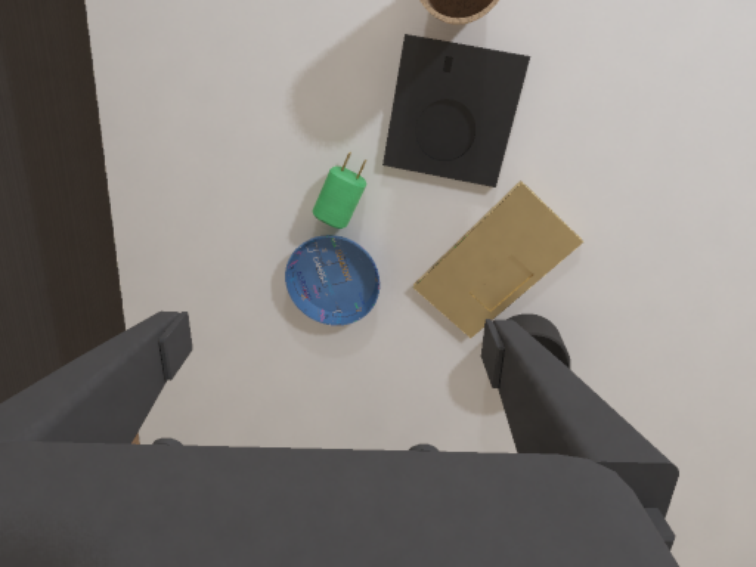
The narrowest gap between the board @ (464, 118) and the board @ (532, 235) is 1.1 cm.
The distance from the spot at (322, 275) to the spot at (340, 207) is 7.4 cm.
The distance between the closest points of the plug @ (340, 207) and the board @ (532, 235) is 7.4 cm.
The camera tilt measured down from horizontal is 66 deg.
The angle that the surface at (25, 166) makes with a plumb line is 0 deg.
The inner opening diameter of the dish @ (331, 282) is 7.7 cm.
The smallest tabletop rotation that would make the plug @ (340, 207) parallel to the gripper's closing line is 66 deg.
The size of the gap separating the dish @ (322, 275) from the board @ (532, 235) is 2.7 cm.
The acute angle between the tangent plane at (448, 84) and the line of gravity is 90 deg.
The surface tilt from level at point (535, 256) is 0 deg.
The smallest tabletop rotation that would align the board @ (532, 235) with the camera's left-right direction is 49 deg.
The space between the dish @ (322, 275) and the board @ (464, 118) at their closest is 6.3 cm.
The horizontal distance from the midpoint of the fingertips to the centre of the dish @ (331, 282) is 11.4 cm.
